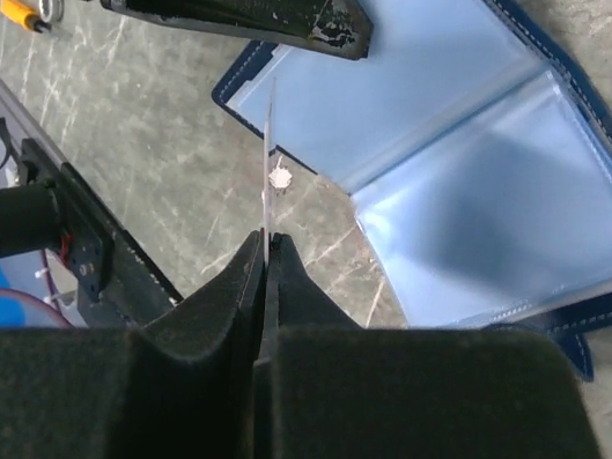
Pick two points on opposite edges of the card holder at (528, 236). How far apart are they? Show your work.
Real size ~ 9.8 cm
Edge pixels: (371, 247), (576, 66)
Size in the image = sqrt((576 - 371)**2 + (247 - 66)**2) = 273 px
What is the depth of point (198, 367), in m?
0.043
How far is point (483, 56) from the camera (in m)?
0.158
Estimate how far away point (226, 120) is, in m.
0.290
